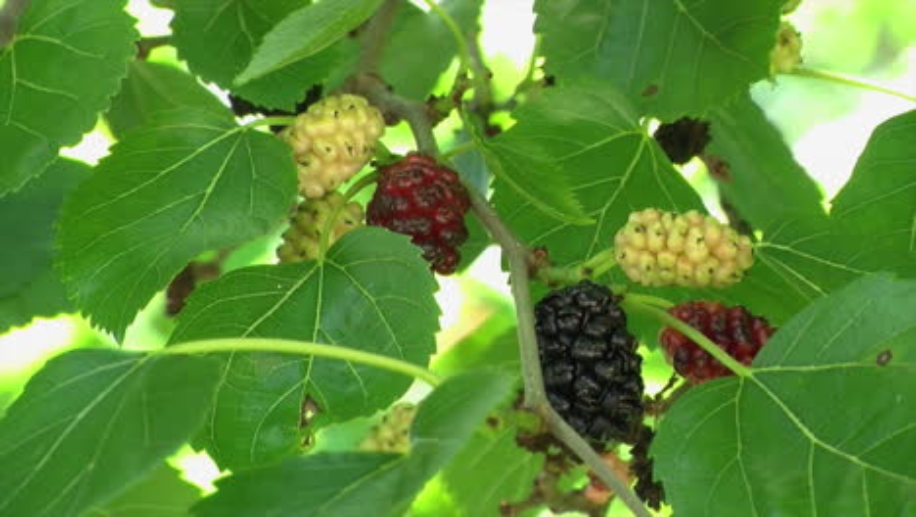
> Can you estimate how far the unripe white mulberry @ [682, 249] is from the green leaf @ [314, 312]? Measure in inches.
2.2 inches
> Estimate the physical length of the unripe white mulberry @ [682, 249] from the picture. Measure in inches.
0.8 inches
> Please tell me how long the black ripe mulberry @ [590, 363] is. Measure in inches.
0.9 inches
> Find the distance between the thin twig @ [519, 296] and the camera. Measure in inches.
16.3 inches
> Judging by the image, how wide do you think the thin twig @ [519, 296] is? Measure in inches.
0.1 inches
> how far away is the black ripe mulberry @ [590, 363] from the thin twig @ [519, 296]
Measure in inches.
0.6 inches
